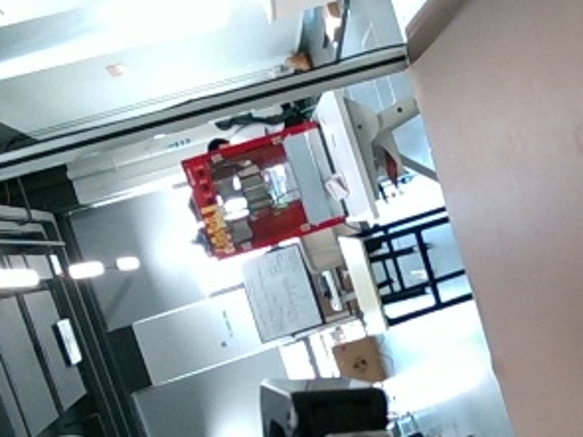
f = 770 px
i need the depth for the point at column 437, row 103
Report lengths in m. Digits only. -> 1.41
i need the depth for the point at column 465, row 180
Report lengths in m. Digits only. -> 1.37
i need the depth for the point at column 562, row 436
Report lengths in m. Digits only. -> 1.22
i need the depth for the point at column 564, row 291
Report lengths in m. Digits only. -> 1.03
